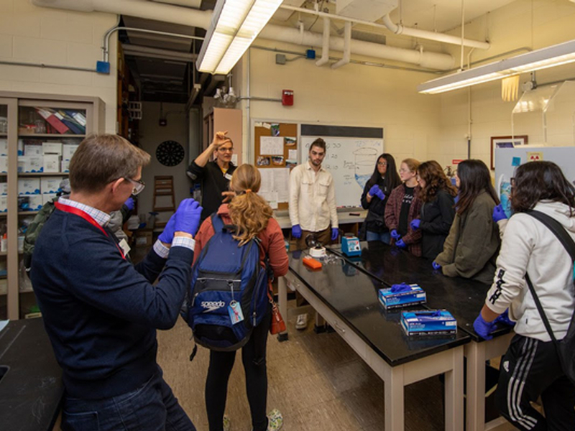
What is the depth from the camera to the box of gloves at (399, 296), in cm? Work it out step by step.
Edge pixels: (378, 299), (425, 292)
Real size across the line of sight: about 24.4 cm
Size in pixels = sqrt((425 - 378)^2 + (299 - 292)^2) = 48 px
Focal length: about 390 px
Depth = focal length * real size / size in pixels = 390 * 24.4 / 48 = 198.2 cm
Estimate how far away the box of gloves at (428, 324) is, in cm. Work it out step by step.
Edge pixels: (399, 323), (457, 321)
Real size across the line of sight: about 24.9 cm
Size in pixels = sqrt((457 - 399)^2 + (323 - 321)^2) = 58 px
Depth = focal length * real size / size in pixels = 390 * 24.9 / 58 = 167.4 cm
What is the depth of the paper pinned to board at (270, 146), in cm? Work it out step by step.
Edge pixels: (259, 146), (284, 146)
Real size across the line of sight: about 28.0 cm
Size in pixels = 284 - 259 = 25 px
Depth = focal length * real size / size in pixels = 390 * 28.0 / 25 = 436.8 cm
